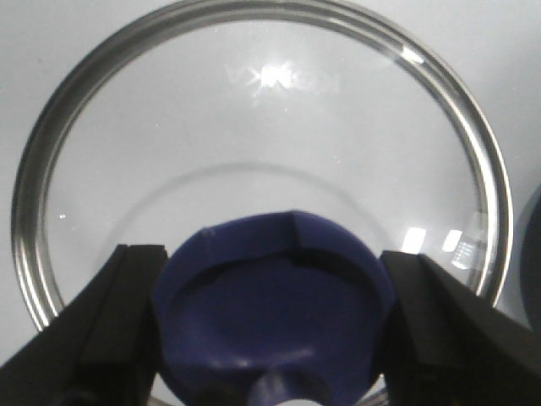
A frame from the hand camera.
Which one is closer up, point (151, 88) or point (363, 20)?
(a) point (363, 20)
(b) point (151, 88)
a
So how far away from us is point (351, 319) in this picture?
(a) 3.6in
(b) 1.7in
a
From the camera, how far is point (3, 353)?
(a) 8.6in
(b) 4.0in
a
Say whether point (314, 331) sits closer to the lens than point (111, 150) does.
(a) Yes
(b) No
a
